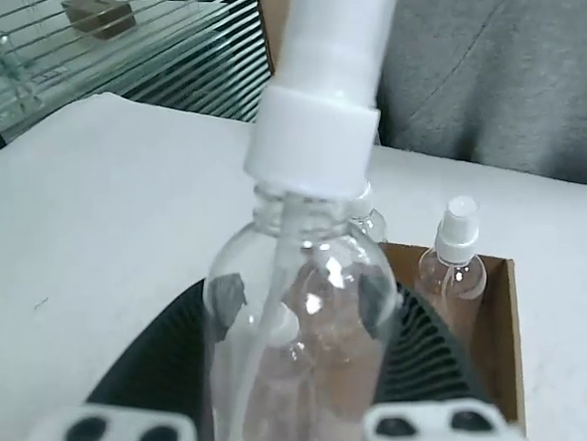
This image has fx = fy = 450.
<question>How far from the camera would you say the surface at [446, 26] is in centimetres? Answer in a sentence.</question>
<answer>I'd estimate 39.9 centimeters.</answer>
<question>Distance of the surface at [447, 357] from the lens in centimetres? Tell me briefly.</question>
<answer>9.2 centimeters, roughly.</answer>
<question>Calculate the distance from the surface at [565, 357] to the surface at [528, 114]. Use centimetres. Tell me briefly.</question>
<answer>approx 22.1 centimeters</answer>
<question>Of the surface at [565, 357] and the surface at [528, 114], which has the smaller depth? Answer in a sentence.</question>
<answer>I'd say the surface at [565, 357].</answer>
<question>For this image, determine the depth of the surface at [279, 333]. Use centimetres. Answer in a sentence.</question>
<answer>The depth is 9.6 centimeters.</answer>
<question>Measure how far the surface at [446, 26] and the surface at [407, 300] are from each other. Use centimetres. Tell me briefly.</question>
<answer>Best guess: 36.2 centimeters.</answer>
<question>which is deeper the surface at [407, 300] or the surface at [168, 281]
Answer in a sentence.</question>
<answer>My answer is the surface at [168, 281].</answer>
